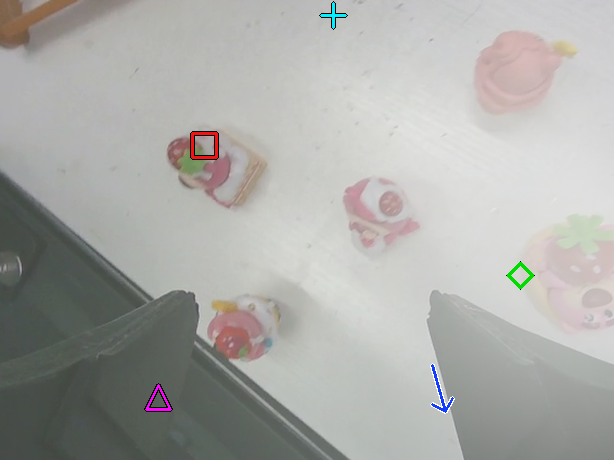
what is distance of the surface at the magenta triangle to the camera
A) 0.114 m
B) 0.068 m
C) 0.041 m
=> A
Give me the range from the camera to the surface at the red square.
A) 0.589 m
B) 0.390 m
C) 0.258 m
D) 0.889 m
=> C
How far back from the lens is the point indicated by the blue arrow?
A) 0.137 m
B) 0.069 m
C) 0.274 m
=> C
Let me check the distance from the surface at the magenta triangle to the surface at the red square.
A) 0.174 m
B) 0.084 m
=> A
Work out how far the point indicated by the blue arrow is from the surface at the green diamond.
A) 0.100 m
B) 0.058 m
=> A
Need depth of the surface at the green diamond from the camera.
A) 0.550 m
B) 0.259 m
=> B
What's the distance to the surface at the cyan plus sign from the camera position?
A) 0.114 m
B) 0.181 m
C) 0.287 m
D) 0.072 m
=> C
